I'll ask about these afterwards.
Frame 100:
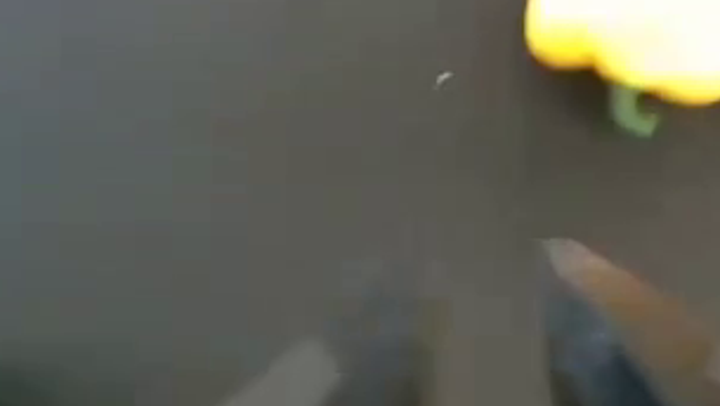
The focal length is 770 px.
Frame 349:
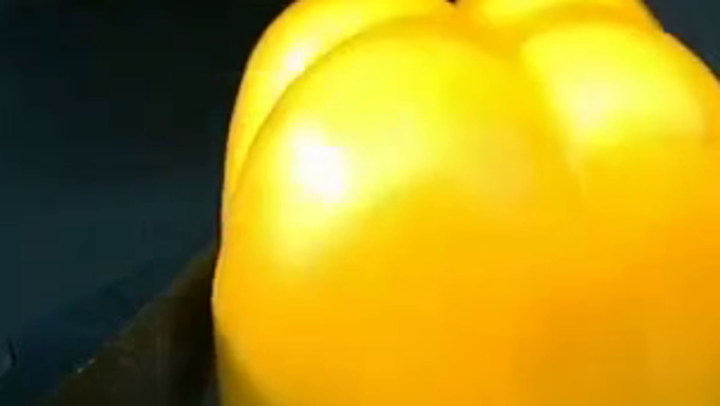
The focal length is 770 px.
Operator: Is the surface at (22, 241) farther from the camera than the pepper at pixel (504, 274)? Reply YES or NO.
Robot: YES
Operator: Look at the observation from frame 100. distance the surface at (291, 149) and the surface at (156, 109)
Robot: Estimated: 5.2 cm.
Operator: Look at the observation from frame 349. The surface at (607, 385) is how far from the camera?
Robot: It's roughly 8.3 cm from the lens.
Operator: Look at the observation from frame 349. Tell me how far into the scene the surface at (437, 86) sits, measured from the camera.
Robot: I'd say 8.0 cm.
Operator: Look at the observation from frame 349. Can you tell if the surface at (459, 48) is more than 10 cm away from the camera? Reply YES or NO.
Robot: NO
